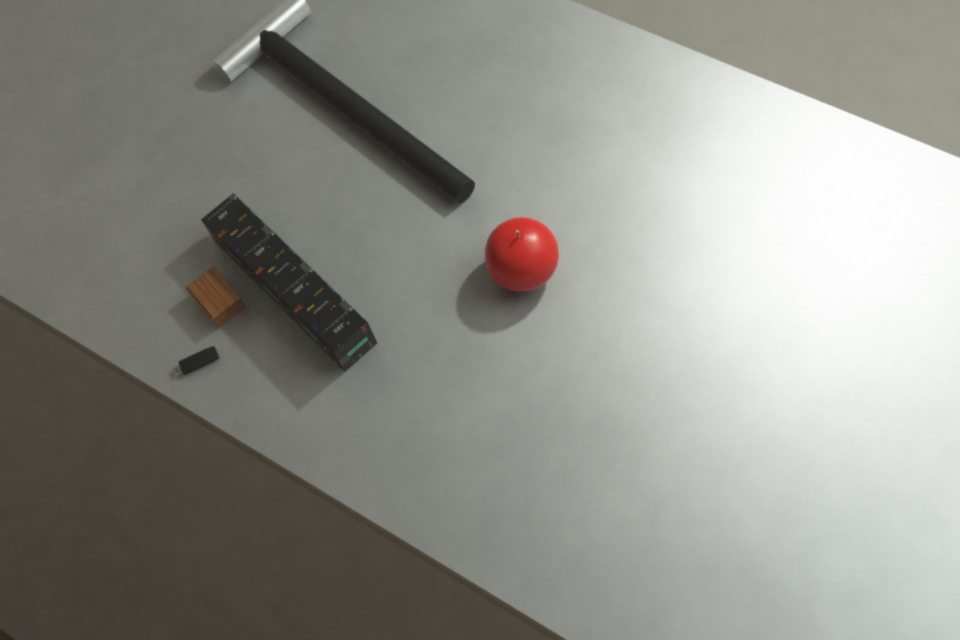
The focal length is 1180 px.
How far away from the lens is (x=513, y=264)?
39.15 inches

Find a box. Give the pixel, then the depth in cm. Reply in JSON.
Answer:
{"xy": [290, 282], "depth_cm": 102.3}

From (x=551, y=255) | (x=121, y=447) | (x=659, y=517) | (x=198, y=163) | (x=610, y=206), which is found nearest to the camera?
(x=659, y=517)

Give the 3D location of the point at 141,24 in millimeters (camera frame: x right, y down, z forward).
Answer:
(-353, -308, 1230)

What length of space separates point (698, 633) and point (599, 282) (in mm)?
311

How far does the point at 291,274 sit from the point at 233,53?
27.4cm

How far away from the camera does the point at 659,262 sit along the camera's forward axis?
1038 millimetres

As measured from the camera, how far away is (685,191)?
106.6cm

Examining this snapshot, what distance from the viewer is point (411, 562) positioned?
1585 mm

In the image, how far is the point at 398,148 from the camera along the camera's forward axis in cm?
109.7

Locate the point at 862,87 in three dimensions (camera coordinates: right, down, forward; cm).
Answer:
(59.2, -36.0, 182.8)

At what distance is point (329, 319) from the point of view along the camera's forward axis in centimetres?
100.2

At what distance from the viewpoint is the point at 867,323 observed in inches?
38.96

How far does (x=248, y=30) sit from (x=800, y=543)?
0.716 m

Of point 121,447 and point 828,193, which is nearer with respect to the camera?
point 828,193

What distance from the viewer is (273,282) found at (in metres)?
1.025

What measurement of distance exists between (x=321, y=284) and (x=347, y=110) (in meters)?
0.200

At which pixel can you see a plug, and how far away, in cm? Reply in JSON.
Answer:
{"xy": [196, 361], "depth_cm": 104.1}

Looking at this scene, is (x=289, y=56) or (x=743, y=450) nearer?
(x=743, y=450)
